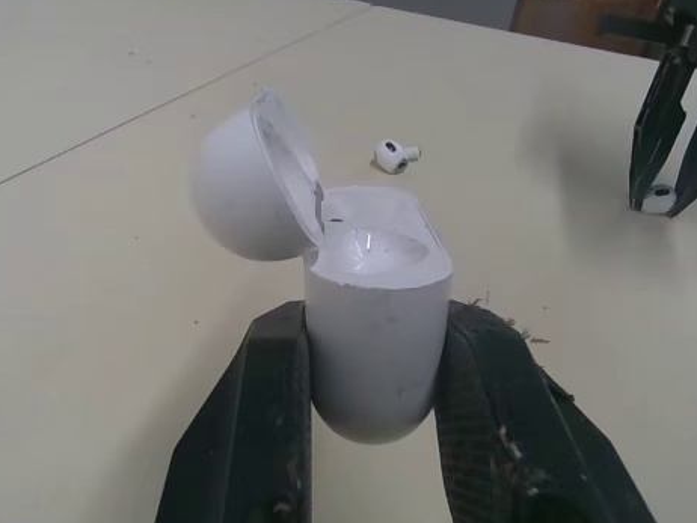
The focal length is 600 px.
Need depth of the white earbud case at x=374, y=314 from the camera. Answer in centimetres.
About 7.5cm from the camera.
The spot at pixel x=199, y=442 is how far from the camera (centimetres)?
Maybe 6.5cm.
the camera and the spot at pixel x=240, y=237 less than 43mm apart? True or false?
false
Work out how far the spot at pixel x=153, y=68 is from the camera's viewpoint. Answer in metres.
That's 0.379m.
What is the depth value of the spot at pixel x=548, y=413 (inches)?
Roughly 2.6in.
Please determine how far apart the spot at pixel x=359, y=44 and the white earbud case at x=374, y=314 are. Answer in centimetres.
Estimated: 46.2cm.
